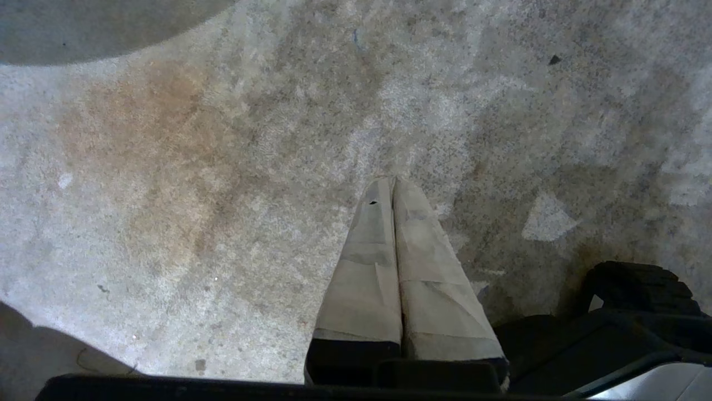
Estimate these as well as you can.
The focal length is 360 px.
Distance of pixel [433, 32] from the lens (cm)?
approx. 44.5 centimeters
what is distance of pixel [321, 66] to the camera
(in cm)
approx. 46.0 centimeters
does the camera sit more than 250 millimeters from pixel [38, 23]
yes
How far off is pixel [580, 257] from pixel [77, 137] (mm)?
approx. 727 millimeters
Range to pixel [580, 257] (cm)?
approx. 50.5 centimeters
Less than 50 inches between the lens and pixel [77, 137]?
yes
